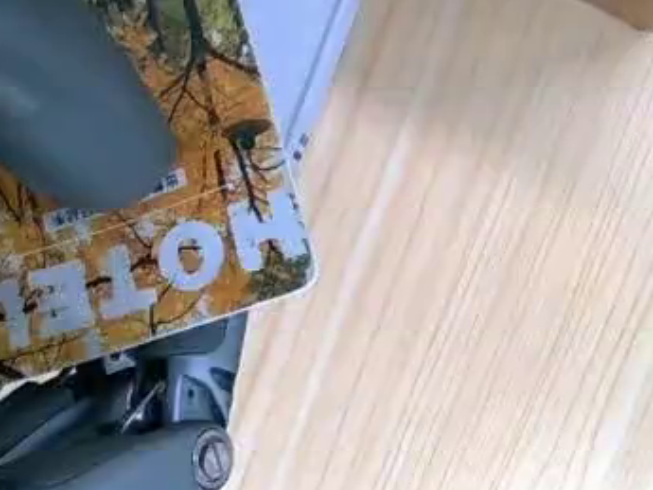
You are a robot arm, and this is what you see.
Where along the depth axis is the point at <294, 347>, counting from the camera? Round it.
Depth: 19 centimetres.

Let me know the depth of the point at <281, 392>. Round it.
Roughly 19 centimetres.

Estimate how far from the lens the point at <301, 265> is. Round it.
12 centimetres.

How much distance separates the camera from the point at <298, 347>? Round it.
Depth: 19 centimetres.

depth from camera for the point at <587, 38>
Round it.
Roughly 23 centimetres.

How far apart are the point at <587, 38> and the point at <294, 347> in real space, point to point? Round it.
They're about 11 centimetres apart.

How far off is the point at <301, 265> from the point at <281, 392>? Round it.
The distance is about 8 centimetres.

